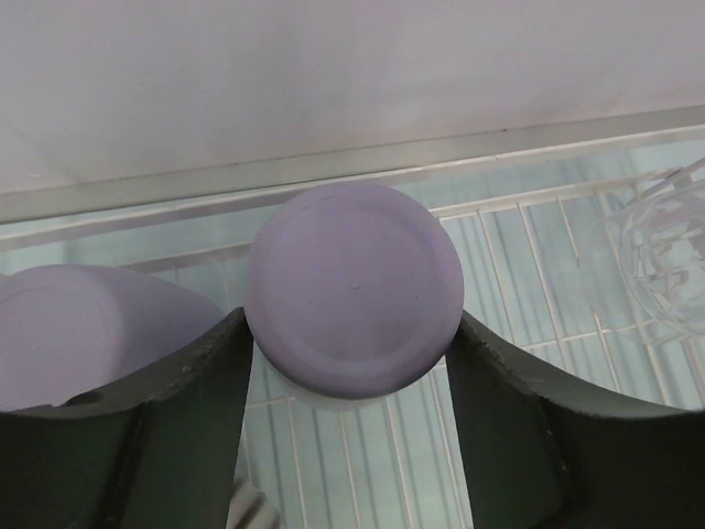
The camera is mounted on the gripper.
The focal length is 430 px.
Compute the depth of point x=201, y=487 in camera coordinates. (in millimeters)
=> Its depth is about 91 mm.
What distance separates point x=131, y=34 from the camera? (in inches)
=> The depth is 7.7 in.
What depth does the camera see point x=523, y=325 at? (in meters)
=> It's 0.289 m away.
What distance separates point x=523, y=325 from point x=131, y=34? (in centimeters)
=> Approximately 27.7 cm.
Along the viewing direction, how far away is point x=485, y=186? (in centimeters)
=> Roughly 31.1 cm from the viewpoint.
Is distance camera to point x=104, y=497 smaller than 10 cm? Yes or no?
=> yes
